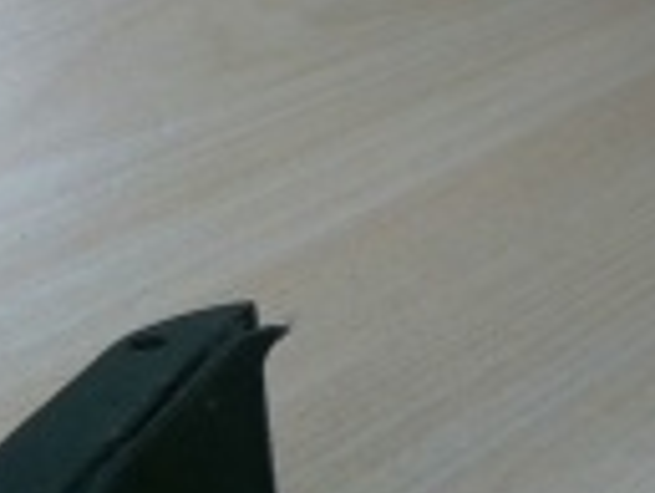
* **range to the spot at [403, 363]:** 0.172 metres.
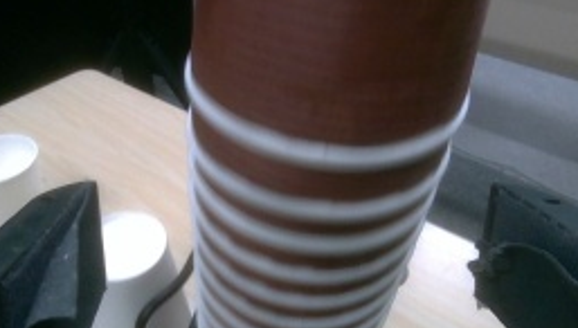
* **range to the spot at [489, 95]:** 2.043 metres.
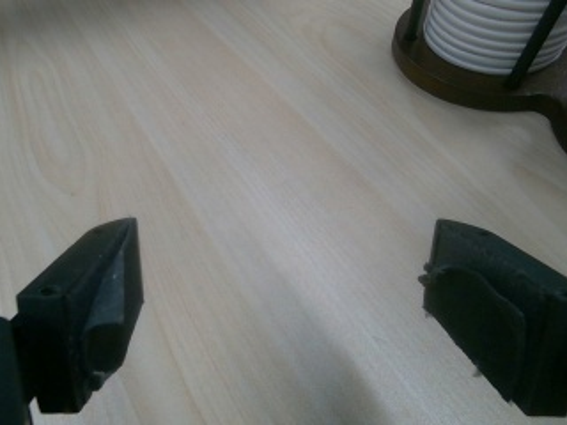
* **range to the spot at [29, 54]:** 0.262 metres.
